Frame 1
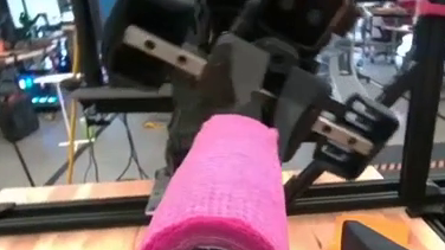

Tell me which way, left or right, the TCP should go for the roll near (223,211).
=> Left.
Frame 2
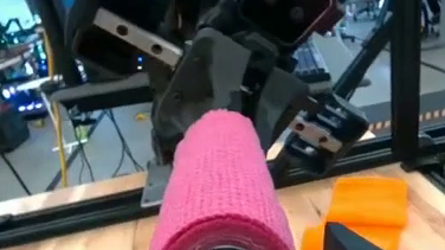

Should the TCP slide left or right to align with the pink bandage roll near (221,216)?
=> Left.
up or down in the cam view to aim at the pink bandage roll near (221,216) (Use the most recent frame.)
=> Up.
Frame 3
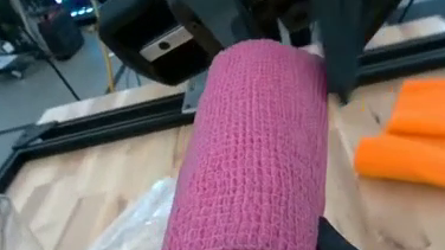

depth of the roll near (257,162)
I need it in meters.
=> Approx. 0.095 metres.
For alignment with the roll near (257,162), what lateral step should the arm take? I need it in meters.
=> 0.009 metres left.
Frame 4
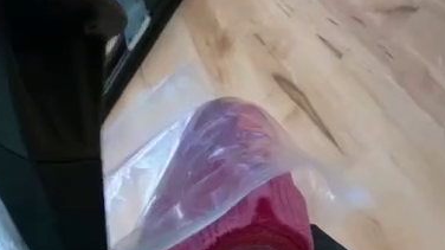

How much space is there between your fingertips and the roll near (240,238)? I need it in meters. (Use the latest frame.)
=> Approx. 0.024 metres.
